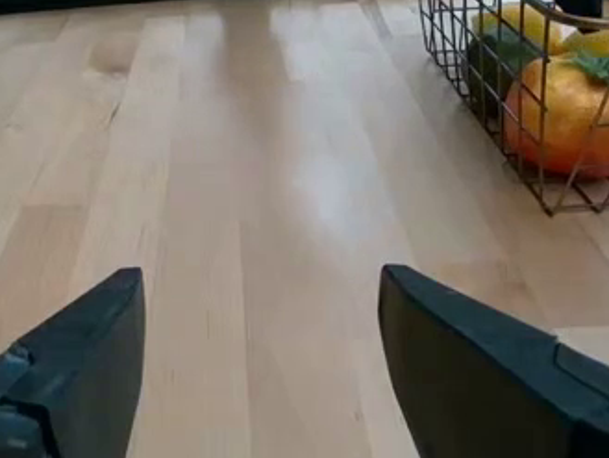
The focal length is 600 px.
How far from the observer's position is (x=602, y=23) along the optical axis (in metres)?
0.328

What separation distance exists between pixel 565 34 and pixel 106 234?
32.2cm

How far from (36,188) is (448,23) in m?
0.424

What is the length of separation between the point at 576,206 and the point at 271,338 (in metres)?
0.209

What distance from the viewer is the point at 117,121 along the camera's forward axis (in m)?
0.454

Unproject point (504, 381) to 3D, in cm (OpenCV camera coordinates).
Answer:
(2.3, 1.8, 7.6)

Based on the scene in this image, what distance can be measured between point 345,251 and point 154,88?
0.861 feet

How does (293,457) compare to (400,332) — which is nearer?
(400,332)

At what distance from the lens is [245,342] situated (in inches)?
11.15

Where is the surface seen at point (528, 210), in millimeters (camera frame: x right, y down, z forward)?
(129, -12, 380)

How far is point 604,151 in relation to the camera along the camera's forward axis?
14.92 inches

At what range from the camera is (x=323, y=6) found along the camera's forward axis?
68.7 cm

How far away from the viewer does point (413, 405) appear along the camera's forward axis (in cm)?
9.7

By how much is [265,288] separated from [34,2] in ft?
1.928

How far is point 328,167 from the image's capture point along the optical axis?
1.346ft

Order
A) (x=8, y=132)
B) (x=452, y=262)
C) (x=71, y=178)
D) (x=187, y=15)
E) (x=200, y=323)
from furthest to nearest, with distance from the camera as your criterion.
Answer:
(x=187, y=15), (x=8, y=132), (x=71, y=178), (x=452, y=262), (x=200, y=323)

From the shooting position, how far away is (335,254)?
338 mm

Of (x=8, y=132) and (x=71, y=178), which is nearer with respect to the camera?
(x=71, y=178)

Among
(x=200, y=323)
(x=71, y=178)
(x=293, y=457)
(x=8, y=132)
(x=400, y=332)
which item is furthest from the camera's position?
(x=8, y=132)

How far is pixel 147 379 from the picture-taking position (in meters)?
0.262

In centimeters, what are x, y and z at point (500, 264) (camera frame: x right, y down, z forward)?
(10.0, 1.8, 33.8)

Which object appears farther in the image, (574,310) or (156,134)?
(156,134)

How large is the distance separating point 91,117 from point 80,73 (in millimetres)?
100
